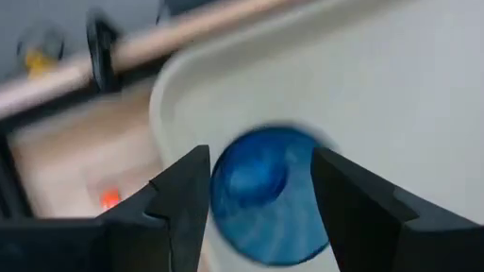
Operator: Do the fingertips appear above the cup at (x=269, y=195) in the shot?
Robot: Yes.
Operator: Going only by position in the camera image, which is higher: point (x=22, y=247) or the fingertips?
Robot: The fingertips are higher in the camera image.
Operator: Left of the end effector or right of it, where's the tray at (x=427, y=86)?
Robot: I'd say right.
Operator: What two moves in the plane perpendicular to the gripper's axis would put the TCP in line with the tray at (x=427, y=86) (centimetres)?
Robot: Move the gripper 19.4 centimetres right and 3.6 centimetres down.
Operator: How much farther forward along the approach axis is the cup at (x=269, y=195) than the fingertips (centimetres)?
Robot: 16.0 centimetres in the pointing direction.
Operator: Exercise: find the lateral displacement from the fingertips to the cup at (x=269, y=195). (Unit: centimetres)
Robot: For the cup at (x=269, y=195): 1.8 centimetres right.
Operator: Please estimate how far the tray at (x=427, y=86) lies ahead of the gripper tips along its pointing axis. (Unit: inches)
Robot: About 8.9 inches along the axis.
